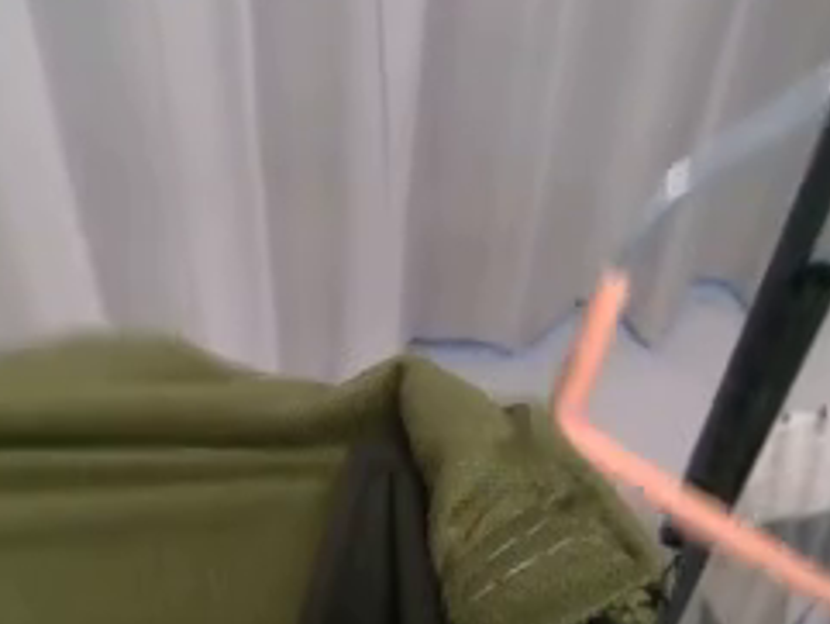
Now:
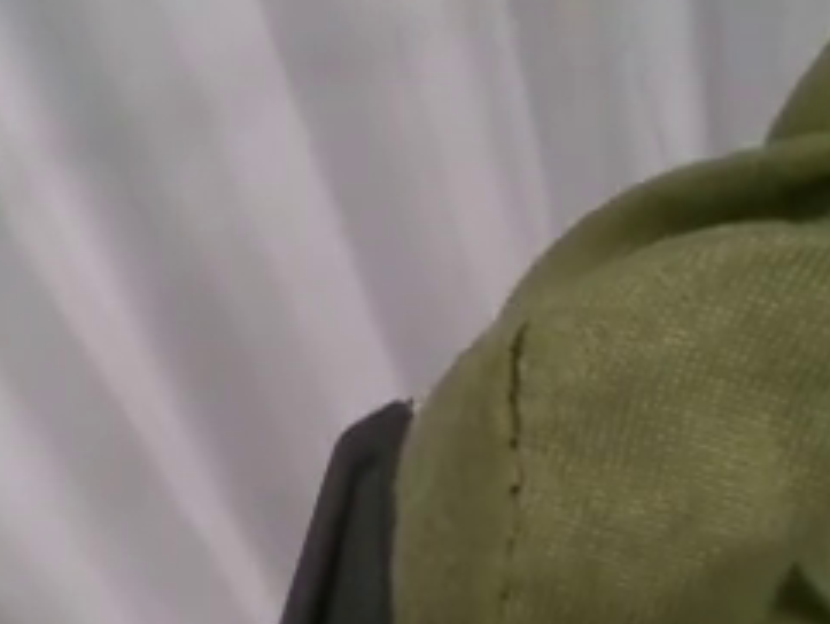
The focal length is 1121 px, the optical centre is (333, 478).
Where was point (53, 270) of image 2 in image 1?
out of view
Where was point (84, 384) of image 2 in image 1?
out of view
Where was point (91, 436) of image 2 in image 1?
out of view
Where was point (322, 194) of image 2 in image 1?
[27, 6]
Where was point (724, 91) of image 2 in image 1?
out of view
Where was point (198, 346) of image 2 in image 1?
out of view
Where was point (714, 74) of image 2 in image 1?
out of view
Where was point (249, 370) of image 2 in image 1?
out of view
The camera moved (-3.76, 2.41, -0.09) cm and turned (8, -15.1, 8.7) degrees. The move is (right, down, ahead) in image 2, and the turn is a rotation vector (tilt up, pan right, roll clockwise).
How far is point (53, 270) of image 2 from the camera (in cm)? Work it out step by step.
Match in image 1: out of view, so can't triangulate
Estimated depth ≈ 108.5 cm
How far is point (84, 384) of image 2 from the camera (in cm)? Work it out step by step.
Match in image 1: out of view, so can't triangulate
Estimated depth ≈ 118.2 cm
